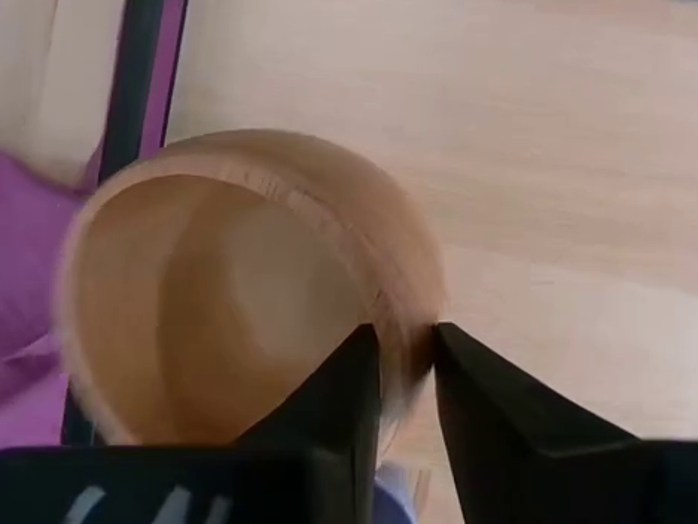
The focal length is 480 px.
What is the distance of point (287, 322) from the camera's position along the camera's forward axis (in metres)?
0.139

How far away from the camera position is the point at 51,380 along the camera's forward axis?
1.043 feet

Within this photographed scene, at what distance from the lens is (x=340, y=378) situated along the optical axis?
0.076m

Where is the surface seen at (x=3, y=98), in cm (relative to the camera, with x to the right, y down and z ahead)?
(-23.6, -11.2, 33.6)

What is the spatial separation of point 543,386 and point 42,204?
1.153 ft

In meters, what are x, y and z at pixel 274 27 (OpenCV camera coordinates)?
(-0.028, -0.089, 0.184)

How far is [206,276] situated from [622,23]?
17.9 centimetres

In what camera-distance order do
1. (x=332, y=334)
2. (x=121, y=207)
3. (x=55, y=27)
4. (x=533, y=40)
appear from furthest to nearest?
(x=55, y=27) > (x=533, y=40) > (x=332, y=334) > (x=121, y=207)

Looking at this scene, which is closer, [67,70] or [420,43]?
[420,43]

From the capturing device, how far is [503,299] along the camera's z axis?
18.9 centimetres

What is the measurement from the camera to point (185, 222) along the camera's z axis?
0.131 meters

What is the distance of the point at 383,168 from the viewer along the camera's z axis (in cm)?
18.6

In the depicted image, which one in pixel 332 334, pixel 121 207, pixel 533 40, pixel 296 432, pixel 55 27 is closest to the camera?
pixel 296 432

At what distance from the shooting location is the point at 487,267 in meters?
0.188

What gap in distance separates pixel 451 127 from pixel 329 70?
51mm

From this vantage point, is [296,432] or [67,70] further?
[67,70]

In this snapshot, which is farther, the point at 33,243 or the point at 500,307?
the point at 33,243

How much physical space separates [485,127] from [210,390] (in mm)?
136

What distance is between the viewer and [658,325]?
0.187 meters

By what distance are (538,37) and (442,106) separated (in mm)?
45

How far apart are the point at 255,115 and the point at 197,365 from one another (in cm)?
9.8

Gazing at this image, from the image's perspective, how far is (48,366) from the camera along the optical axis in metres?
0.328

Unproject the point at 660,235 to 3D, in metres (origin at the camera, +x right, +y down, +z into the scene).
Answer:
(0.123, -0.010, 0.185)
